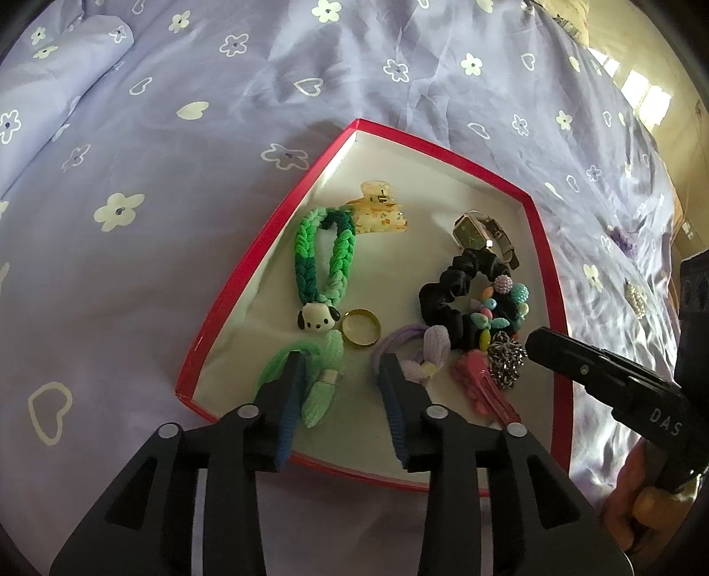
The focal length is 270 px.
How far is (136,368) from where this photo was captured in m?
0.105

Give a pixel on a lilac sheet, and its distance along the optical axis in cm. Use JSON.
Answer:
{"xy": [186, 186], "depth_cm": 17.1}

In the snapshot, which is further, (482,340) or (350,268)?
(350,268)

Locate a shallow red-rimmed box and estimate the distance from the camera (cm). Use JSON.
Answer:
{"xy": [543, 248], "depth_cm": 20.0}

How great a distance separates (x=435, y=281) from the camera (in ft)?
0.585

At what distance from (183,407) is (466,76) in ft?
1.719

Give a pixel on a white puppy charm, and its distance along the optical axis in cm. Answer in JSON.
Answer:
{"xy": [317, 318], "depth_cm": 13.6}

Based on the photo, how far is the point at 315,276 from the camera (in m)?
0.160

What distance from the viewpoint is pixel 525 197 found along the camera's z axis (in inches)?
9.55

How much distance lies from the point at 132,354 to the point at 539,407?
0.811 ft

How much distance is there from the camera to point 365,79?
28.3 centimetres

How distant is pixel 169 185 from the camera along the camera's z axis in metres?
0.168

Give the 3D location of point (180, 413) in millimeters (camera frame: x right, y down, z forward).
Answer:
(-75, 56, 101)

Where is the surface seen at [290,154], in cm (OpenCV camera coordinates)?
(-4.4, -11.7, 21.1)

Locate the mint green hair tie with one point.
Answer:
[319, 377]

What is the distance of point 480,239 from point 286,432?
0.184 meters

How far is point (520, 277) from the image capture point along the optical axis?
0.654 ft

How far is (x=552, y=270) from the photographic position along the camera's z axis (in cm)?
18.1

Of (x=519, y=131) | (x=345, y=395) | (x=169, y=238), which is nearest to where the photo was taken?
(x=345, y=395)

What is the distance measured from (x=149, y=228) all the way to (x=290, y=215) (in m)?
0.099

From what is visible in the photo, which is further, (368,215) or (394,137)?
(394,137)
